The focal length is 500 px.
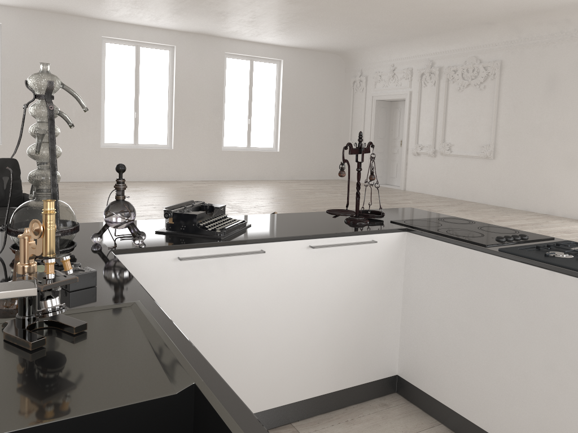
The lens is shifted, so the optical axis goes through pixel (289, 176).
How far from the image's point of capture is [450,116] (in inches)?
466

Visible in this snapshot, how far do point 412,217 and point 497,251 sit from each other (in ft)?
2.68

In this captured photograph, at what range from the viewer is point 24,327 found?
3.48 feet

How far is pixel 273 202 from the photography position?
969cm

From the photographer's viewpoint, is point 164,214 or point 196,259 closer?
point 196,259

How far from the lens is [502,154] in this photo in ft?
34.8

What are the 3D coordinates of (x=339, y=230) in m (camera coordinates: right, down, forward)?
(0.24, 0.26, 2.41)

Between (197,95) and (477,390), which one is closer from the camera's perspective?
(477,390)

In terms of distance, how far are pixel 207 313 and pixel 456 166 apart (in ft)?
34.6

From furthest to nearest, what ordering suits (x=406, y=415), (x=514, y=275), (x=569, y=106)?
(x=569, y=106)
(x=406, y=415)
(x=514, y=275)

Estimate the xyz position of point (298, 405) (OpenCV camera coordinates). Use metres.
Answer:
(0.04, 1.07, 2.33)

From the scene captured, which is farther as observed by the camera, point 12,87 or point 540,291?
point 12,87

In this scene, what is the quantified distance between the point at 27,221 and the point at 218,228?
77 cm

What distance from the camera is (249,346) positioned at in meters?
2.16

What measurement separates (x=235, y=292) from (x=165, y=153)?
11.1m

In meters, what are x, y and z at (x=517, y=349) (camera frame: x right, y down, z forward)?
(0.92, 0.70, 2.01)

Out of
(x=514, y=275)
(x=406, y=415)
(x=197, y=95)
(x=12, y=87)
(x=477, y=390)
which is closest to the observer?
(x=514, y=275)

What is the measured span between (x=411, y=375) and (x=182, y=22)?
1067 centimetres

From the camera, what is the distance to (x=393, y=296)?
8.39 ft

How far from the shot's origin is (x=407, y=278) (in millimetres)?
2557

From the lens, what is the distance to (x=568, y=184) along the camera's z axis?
369 inches

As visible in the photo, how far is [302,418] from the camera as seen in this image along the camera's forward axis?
2.34 meters

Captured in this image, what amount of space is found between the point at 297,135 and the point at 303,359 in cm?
1258
